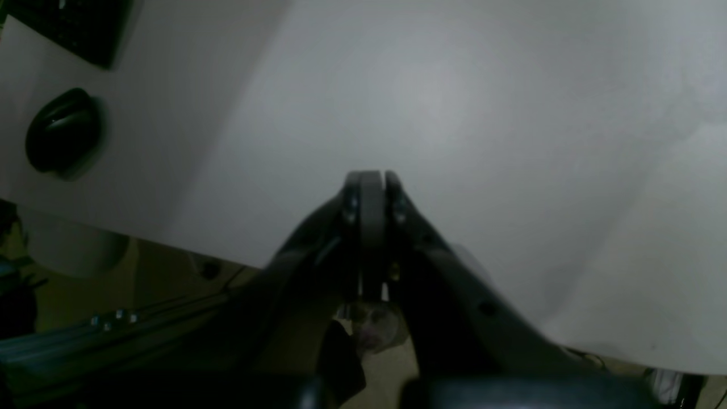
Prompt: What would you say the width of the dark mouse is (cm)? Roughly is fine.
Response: about 6 centimeters

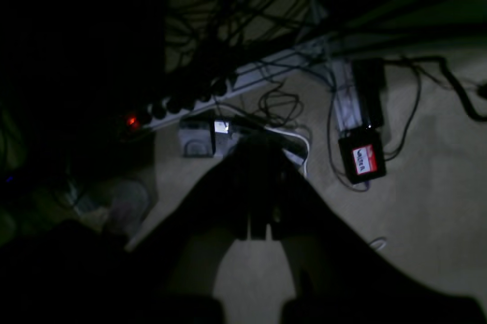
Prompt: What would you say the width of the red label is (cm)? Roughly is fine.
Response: about 5 centimeters

